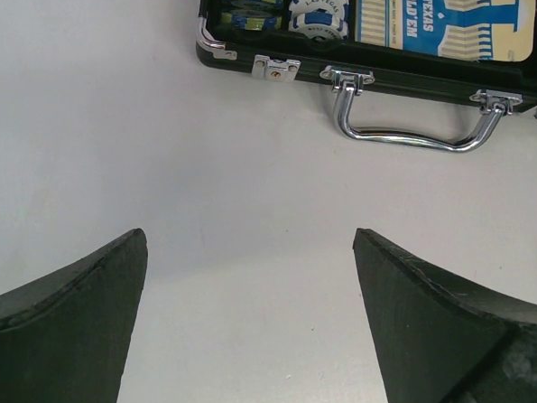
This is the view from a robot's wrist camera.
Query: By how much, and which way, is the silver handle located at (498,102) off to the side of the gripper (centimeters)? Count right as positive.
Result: 16.3
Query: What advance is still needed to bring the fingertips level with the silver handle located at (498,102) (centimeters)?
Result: 12.6
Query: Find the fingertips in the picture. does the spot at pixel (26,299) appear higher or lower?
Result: lower
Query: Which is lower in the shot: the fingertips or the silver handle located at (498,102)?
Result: the fingertips
